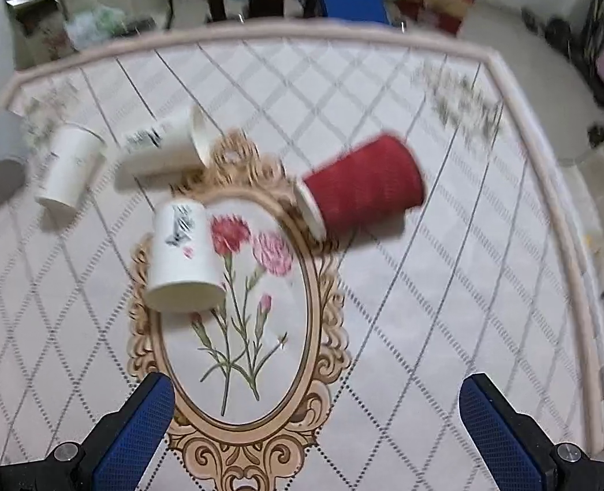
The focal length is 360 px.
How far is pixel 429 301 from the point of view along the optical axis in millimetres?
349

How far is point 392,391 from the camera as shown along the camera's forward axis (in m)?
0.312

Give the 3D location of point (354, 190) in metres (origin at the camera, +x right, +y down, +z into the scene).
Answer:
(0.047, -0.050, 0.316)

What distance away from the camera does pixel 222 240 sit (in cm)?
35.9

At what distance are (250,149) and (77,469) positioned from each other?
0.380 meters

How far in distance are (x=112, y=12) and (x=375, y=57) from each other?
98.3 centimetres

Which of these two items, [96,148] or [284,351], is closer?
[284,351]

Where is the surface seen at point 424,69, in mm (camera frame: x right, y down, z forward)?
(188, -282, 489)

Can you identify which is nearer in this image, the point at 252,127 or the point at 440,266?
the point at 440,266

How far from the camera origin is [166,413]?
0.106 meters

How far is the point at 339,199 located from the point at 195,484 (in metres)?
0.297

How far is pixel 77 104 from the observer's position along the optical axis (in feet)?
1.395

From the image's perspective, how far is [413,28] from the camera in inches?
67.16

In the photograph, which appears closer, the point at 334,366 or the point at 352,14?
the point at 334,366

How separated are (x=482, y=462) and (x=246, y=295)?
303 millimetres

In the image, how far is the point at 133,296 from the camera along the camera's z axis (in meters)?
0.330

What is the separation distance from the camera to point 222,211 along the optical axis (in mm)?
371

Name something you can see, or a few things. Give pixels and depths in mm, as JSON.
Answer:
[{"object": "red cup", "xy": [365, 190], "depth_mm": 317}]
